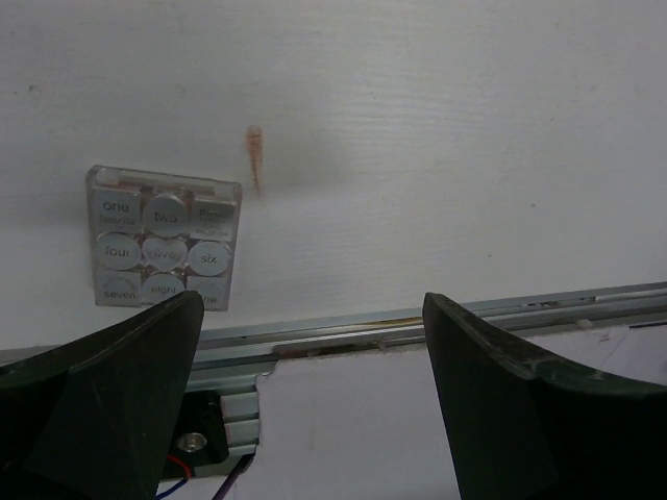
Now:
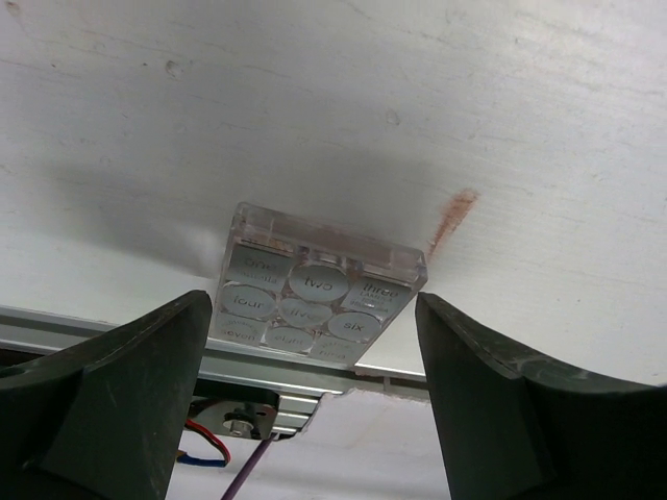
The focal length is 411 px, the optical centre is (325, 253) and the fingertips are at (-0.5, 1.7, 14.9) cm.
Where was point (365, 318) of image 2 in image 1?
[213, 246]
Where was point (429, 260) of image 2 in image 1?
[260, 194]
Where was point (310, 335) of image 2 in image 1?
[179, 280]
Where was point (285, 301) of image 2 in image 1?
[146, 243]
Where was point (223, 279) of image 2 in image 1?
[92, 232]
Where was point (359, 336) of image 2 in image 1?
[217, 270]
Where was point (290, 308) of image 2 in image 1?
[152, 250]
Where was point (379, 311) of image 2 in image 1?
[221, 236]
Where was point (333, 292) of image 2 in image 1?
[179, 223]
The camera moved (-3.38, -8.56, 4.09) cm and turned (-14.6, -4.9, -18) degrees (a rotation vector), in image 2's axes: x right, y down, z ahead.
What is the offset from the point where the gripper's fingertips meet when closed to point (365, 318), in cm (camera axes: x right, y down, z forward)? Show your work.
Same point in image 1: (213, 246)
Lens distortion: small
Corrected for the turn = (213, 246) rotated by (14.6, 4.9, 18) degrees = (270, 111)
Shift in y = 111 − 318 = -207 px
Pixels from centre = 111 − 253 = -142 px
Depth = (focal length × move down − pixels from centre × move ahead) ÷ shift = (411 × (-8.56) − (-142) × 4.09) ÷ (-207) = (-3518.16 − (-580.78)) ÷ (-207) = -2937.38 ÷ (-207) = 14.2 cm
Right of the camera = (x − centre x) × depth ÷ focal length = (365 − 325) × 14.2 ÷ 411 = 1.4 cm
Down from the camera = (y − centre y) × depth ÷ focal length = (318 − 253) × 14.2 ÷ 411 = 2.2 cm
From the fingertips = (right, down, depth) − fingertips = (1.4, 2.2, 14.2) − (-0.5, 1.7, 14.9) = (1.9, 0.5, -0.7) cm
Is that point where the fingertips would close? yes
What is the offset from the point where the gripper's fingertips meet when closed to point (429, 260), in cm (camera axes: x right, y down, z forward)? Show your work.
Same point in image 1: (260, 194)
Lens distortion: small
Corrected for the turn = (260, 194) rotated by (14.6, 4.9, 18) degrees = (332, 70)
Shift in y = 70 − 260 = -190 px
Pixels from centre = 70 − 253 = -183 px
Depth = (focal length × move down − pixels from centre × move ahead) ÷ shift = (411 × (-8.56) − (-183) × 4.09) ÷ (-190) = (-3518.16 − (-748.47)) ÷ (-190) = -2769.69 ÷ (-190) = 14.6 cm
Right of the camera = (x − centre x) × depth ÷ focal length = (429 − 325) × 14.6 ÷ 411 = 3.7 cm
Down from the camera = (y − centre y) × depth ÷ focal length = (260 − 253) × 14.6 ÷ 411 = 0.2 cm
From the fingertips = (right, down, depth) − fingertips = (3.7, 0.2, 14.6) − (-0.5, 1.7, 14.9) = (4.2, -1.5, -0.3) cm
Is that point where the fingertips would close? maybe
